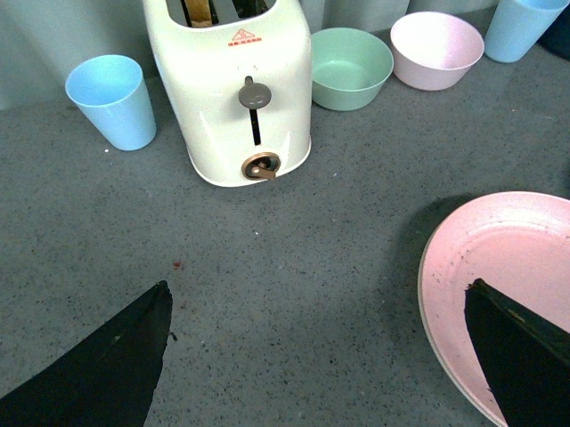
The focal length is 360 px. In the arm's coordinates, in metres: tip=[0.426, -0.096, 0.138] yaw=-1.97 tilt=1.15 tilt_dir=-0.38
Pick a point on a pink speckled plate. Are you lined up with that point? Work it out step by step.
Pink speckled plate: at (508, 239)
Going straight down, the gripper lands at: (305, 411)
Error right in the image ≈ 0.207 m
Error up in the image ≈ 0.150 m
Image right, in the arm's axes = (cos(yaw), sin(yaw)) = (cos(-1.97), sin(-1.97)) = (-0.389, -0.921)
Image up, in the arm's axes = (-sin(yaw), cos(yaw)) = (0.921, -0.389)
Move = error right · image right + error up · image up = 0.207 · (-0.389, -0.921) + 0.150 · (0.921, -0.389) = (0.058, -0.249) m
Goal = tip + move = (0.426, -0.096) + (0.058, -0.249) = (0.484, -0.345) m
Distance to move = √(0.058² + (-0.249)²) = 0.256 m
Lined up (within 0.02 m)? 0.256 ≥ 0.02, so no
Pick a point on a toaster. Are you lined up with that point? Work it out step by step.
Toaster: at (234, 64)
Going straight down, the gripper lands at: (305, 411)
Error right in the image ≈ -0.050 m
Error up in the image ≈ 0.205 m
Image right, in the arm's axes = (cos(yaw), sin(yaw)) = (cos(-1.97), sin(-1.97)) = (-0.389, -0.921)
Image up, in the arm's axes = (-sin(yaw), cos(yaw)) = (0.921, -0.389)
Move = error right · image right + error up · image up = -0.050 · (-0.389, -0.921) + 0.205 · (0.921, -0.389) = (0.208, -0.034) m
Goal = tip + move = (0.426, -0.096) + (0.208, -0.034) = (0.634, -0.130) m
Distance to move = √(0.208² + (-0.034)²) = 0.211 m
Lined up (within 0.02 m)? 0.211 ≥ 0.02, so no
